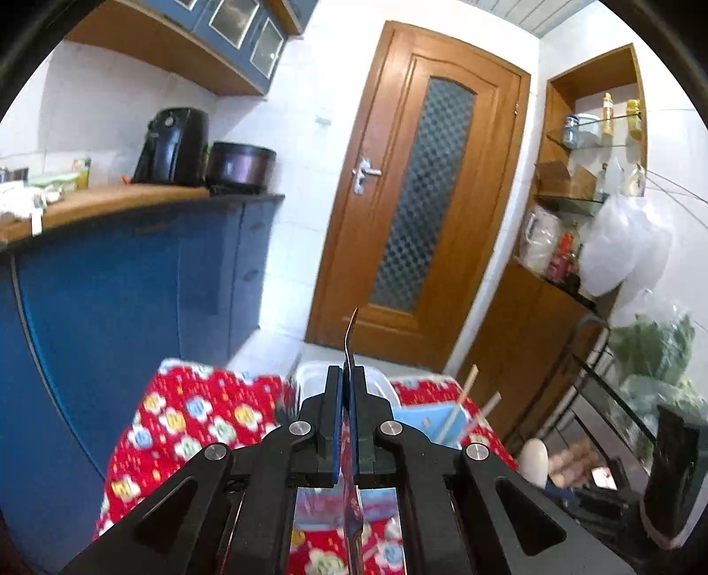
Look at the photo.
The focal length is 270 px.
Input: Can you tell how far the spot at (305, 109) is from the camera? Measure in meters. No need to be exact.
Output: About 1.11 m.
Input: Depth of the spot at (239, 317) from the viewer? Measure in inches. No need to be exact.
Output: About 48 in.
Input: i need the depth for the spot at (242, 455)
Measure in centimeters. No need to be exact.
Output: About 7 cm.
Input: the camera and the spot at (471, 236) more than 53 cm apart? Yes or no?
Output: Yes.
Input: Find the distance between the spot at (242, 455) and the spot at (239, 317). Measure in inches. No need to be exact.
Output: About 49 in.
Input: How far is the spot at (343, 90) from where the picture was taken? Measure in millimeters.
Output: About 1056 mm.
